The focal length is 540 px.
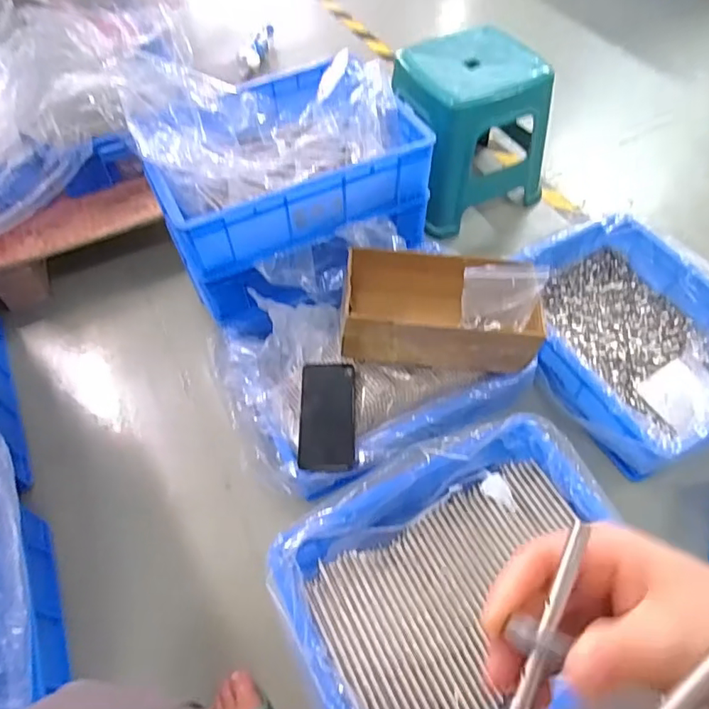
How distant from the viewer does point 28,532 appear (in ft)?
2.435

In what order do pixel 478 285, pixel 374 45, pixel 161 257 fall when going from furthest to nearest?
pixel 374 45
pixel 161 257
pixel 478 285

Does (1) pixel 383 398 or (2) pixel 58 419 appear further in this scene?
(2) pixel 58 419

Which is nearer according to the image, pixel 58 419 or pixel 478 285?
pixel 478 285

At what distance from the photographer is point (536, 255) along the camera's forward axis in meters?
0.946

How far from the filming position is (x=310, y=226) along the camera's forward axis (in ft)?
2.687

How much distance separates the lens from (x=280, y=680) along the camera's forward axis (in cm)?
72.3

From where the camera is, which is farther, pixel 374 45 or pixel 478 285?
pixel 374 45

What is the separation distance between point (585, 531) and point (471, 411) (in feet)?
1.919

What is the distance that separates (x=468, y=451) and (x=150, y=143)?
2.087ft

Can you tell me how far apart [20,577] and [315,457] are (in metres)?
0.357

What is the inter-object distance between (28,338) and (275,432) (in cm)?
59.1

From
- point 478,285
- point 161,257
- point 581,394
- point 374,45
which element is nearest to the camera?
point 478,285

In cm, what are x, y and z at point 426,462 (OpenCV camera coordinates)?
(9.5, 14.2, 70.4)

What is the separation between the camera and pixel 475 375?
2.639ft

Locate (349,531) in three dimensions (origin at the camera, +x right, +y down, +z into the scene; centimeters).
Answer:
(-0.6, 23.6, 71.8)

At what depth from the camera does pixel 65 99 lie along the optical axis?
953mm

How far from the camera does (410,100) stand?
3.367 ft

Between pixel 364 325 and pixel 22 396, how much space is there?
63.1 centimetres

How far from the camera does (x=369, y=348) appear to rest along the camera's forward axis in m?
0.767

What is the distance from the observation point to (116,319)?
1053 millimetres

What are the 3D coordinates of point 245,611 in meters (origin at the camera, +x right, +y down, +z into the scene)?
(-0.154, 0.364, 0.760)

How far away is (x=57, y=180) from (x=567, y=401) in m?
0.973
